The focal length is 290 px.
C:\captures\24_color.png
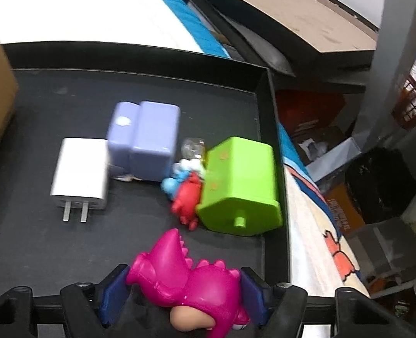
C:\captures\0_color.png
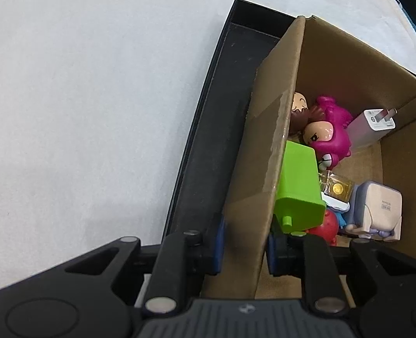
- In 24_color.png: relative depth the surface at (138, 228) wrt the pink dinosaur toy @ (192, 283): 63 millimeters
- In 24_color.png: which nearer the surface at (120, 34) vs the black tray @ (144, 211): the black tray @ (144, 211)
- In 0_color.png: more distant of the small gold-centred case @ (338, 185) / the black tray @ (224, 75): the black tray
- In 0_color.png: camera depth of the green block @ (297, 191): 152 millimeters
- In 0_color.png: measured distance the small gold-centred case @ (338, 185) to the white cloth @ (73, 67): 232 millimeters
